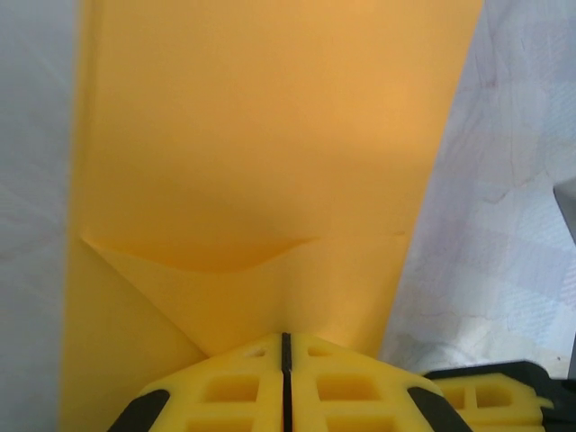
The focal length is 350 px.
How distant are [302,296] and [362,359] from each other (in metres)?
0.03

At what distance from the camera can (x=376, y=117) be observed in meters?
0.09

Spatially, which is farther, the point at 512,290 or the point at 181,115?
the point at 512,290

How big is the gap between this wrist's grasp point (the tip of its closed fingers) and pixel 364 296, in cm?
3.2

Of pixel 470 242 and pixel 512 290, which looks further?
pixel 512 290

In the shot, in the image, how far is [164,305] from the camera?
0.233 feet

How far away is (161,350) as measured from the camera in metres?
0.07

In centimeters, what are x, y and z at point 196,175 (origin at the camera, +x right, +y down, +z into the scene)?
(-1.6, -0.8, 6.8)

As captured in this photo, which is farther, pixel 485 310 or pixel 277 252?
pixel 485 310

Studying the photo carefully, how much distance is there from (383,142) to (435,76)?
0.03 metres

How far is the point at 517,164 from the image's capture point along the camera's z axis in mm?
157

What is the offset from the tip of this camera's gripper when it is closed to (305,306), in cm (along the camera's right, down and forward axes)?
(0.5, -1.1, 0.3)

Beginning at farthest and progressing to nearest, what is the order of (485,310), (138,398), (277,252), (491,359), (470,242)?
(491,359), (485,310), (470,242), (277,252), (138,398)

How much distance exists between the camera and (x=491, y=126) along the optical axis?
13.4 centimetres

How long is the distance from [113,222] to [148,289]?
1.5 centimetres

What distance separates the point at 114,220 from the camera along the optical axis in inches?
2.39

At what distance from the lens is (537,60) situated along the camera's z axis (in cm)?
14.3

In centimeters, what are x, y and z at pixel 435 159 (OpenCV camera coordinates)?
(5.0, -1.9, 11.6)

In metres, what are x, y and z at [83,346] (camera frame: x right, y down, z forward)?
(-0.036, 0.023, 0.063)

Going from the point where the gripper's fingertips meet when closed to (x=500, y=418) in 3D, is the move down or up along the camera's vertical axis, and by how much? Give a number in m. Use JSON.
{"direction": "down", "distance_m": 0.023}

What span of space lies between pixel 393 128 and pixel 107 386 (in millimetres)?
93

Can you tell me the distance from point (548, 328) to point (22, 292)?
1.128 ft

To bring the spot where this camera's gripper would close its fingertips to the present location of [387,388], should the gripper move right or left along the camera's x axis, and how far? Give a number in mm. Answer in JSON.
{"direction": "right", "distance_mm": 18}

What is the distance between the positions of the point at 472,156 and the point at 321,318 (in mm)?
85

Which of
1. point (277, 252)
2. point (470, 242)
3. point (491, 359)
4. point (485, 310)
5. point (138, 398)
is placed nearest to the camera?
point (138, 398)

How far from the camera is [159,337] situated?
7.2 cm

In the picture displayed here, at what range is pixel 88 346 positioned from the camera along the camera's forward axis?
0.06 metres
